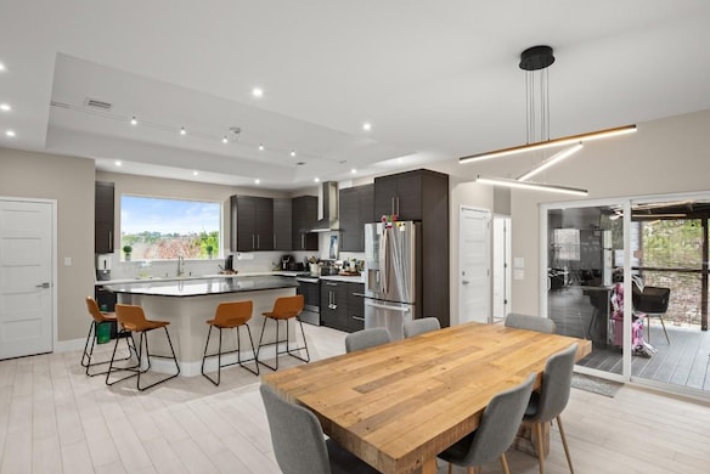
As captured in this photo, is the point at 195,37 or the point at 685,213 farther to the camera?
the point at 685,213

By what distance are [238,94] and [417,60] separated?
1.51 meters

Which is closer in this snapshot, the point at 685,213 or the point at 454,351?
the point at 454,351

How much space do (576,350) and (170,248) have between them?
682 cm

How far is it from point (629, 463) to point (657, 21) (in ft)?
9.16

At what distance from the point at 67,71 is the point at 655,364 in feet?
20.2

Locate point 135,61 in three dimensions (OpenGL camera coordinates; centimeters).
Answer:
(-149, 120, -257)

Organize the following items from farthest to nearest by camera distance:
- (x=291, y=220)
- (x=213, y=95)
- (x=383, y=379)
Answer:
(x=291, y=220)
(x=213, y=95)
(x=383, y=379)

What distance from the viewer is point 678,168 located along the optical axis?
3.52 m

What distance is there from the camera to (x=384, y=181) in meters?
5.43

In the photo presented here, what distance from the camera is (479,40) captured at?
231 cm

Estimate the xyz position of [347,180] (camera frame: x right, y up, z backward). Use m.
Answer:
(-0.15, 1.09, -7.17)

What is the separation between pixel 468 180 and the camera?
5.35 m

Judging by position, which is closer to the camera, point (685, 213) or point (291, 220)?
point (685, 213)

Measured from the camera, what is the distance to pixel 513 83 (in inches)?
114

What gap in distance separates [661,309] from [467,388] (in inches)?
130

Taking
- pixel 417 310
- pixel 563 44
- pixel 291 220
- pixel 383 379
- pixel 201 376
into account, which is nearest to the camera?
pixel 383 379

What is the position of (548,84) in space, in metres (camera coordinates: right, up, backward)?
(1.54, 1.21, -2.90)

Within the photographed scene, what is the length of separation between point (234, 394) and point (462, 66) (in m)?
3.53

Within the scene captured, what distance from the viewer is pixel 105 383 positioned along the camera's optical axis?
3.92 m

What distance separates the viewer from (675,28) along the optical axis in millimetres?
2123

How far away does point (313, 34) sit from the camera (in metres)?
2.28

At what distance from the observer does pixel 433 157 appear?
5302 mm
